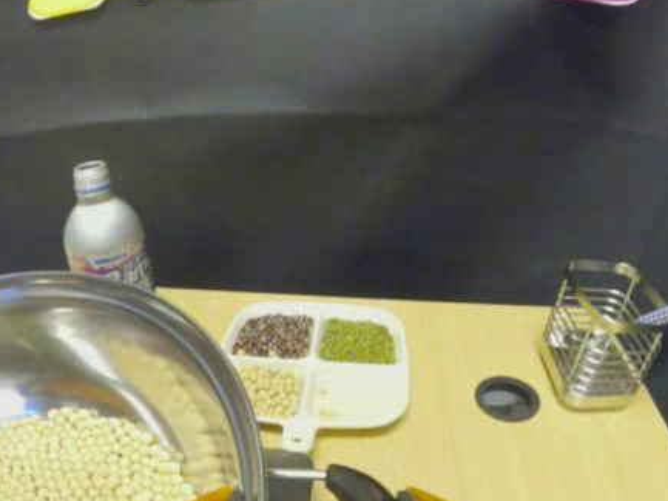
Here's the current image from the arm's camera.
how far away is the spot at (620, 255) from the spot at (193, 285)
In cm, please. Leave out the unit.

57.6

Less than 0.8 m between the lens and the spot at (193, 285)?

Yes.

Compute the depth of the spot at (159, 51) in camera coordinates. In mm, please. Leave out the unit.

521

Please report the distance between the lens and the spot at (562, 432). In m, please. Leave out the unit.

0.321

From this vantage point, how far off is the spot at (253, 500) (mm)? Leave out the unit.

128

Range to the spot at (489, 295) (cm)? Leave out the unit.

62.8

